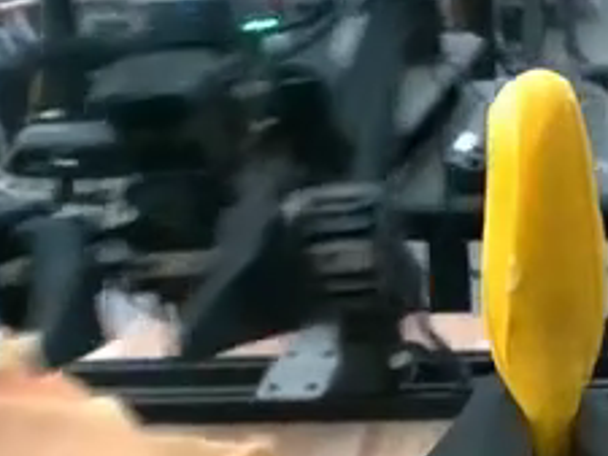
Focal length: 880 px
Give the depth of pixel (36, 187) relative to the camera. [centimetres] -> 39.6
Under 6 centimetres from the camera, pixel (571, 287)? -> No.
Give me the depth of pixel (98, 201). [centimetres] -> 39.5
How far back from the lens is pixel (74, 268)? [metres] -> 0.381
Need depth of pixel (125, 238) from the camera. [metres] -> 0.397
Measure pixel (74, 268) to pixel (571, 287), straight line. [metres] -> 0.315
